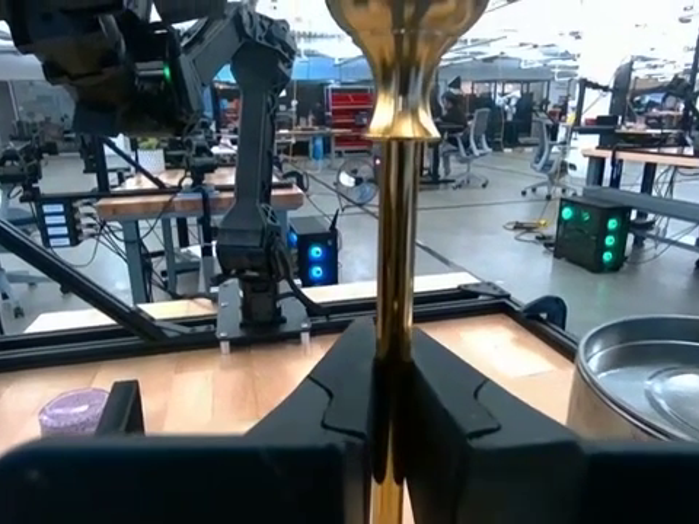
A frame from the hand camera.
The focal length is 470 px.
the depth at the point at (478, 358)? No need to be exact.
About 0.6 meters from the camera.
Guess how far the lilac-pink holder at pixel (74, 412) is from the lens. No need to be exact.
Somewhere near 0.4 meters.
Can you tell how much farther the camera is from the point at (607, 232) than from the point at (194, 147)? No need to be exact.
Roughly 1.5 meters.
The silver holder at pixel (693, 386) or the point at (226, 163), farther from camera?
Farther: the point at (226, 163)
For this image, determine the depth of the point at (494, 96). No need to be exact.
5.2 meters.
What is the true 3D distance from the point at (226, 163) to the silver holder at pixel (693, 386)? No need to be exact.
~2.1 meters
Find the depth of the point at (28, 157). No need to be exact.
Estimated at 1.6 meters.
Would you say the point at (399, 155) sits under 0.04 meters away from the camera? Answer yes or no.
no
